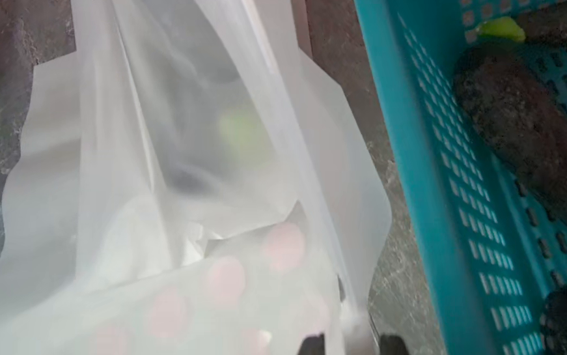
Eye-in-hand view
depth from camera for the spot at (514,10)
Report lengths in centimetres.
about 22.1 centimetres
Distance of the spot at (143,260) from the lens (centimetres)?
about 30.8 centimetres
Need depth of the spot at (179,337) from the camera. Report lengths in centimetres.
about 28.2 centimetres
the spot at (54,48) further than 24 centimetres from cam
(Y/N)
Y
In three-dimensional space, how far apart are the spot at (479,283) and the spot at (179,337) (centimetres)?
about 19.7 centimetres
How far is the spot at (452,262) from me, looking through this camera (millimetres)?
about 130 millimetres
